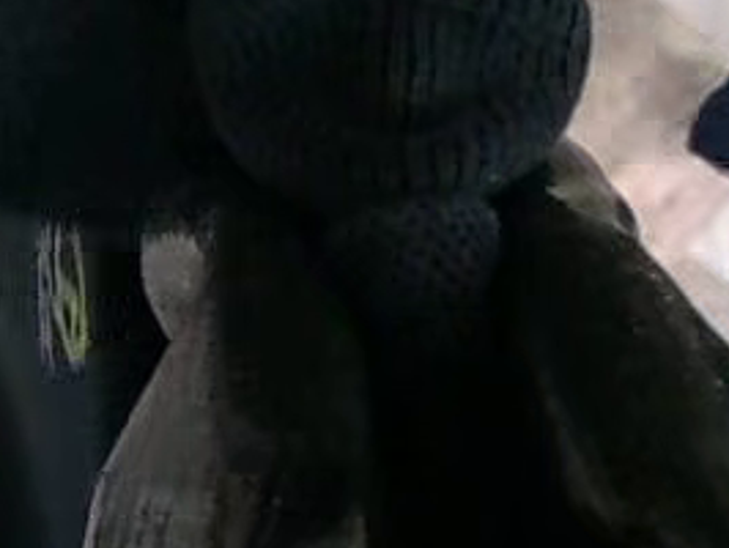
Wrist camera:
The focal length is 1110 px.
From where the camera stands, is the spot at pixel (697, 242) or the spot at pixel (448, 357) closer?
spot at pixel (448, 357)
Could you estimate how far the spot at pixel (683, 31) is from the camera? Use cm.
102.8
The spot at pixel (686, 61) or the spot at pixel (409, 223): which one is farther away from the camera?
spot at pixel (686, 61)
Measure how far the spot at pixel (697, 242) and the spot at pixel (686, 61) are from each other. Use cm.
18.7
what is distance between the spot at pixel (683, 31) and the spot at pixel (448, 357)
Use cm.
103.0
